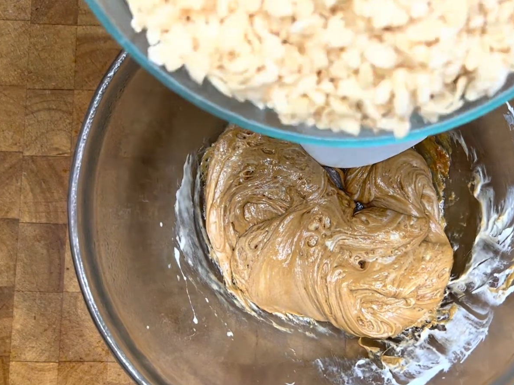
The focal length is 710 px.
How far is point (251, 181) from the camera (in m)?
0.383
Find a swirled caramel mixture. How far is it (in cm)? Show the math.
Location: (326, 236)
Edges: (206, 186), (447, 281)
Size in the image = sqrt((447 - 206)^2 + (281 - 186)^2) = 259 px
Physical size: about 13.9 cm
Depth = focal length * physical size / size in the image = 710 * 13.9 / 259 = 38.1 cm
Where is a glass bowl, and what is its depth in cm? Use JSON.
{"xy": [259, 351], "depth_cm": 36.2}
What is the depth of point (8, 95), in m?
0.397
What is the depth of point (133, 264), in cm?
34.5
